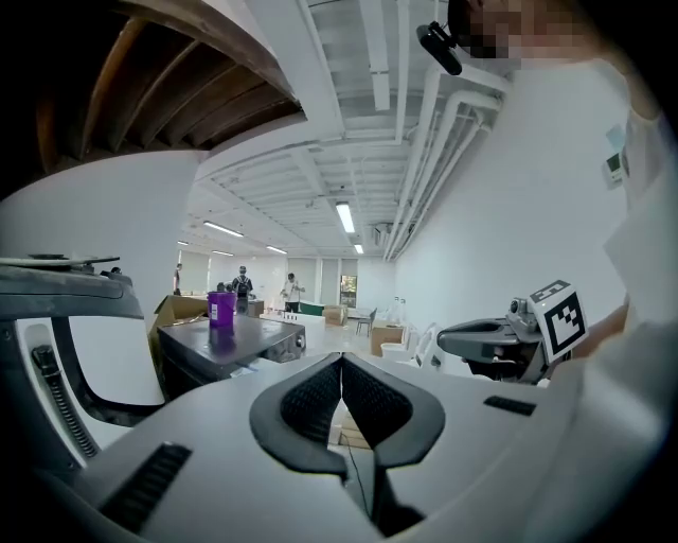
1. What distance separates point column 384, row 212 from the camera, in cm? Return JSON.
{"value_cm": 305.2}
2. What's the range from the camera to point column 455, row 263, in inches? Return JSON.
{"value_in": 60.0}
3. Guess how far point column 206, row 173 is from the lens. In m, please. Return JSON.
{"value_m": 1.439}
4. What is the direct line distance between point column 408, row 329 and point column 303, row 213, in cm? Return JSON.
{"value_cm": 320.6}
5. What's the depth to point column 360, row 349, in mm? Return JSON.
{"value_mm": 3192}
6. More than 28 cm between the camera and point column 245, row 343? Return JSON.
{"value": true}
